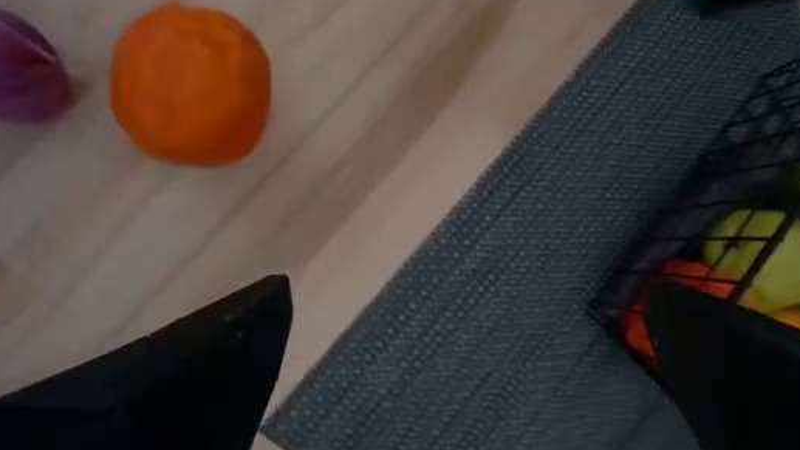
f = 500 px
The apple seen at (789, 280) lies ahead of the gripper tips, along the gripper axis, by 7.8 in.
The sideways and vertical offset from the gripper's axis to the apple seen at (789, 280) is 8.9 in right and 3.8 in down.
